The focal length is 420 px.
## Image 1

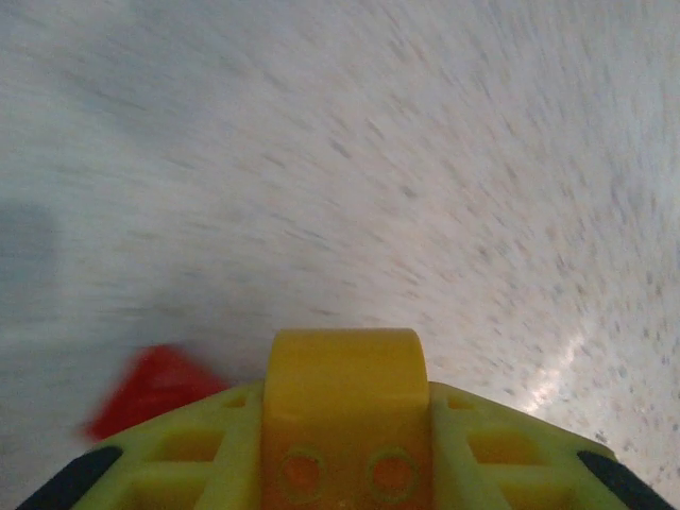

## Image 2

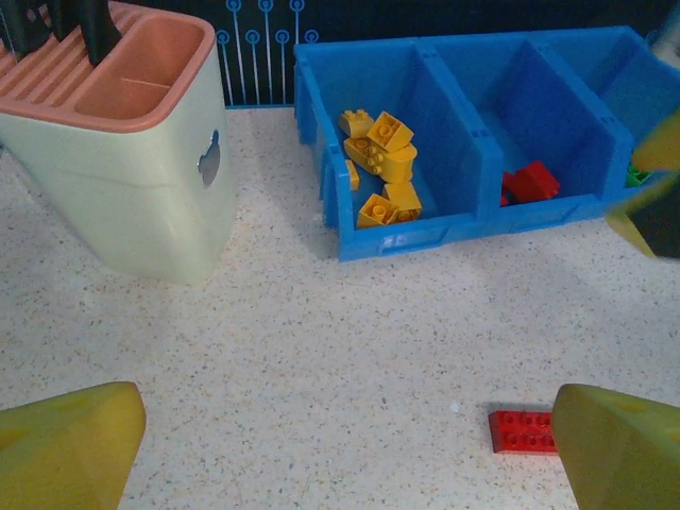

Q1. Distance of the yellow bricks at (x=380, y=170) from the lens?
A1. 46.3 cm

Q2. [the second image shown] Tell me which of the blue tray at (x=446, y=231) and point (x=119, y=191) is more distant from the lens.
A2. The blue tray at (x=446, y=231)

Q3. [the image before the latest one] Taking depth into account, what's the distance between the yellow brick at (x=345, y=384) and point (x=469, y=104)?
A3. 13.4 cm

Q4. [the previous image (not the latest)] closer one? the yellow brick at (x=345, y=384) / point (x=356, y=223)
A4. The yellow brick at (x=345, y=384)

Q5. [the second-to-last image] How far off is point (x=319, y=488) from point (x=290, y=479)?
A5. 1.9 cm

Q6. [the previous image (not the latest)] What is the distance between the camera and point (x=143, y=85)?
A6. 16.2 cm

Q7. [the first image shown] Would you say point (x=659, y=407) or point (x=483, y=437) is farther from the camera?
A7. Point (x=659, y=407)

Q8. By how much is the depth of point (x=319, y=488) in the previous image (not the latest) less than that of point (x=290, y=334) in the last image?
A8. 32.1 cm

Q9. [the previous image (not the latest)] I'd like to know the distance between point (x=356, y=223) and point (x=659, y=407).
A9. 13.4 cm

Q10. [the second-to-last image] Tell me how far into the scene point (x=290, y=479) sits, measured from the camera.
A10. 5.5 cm

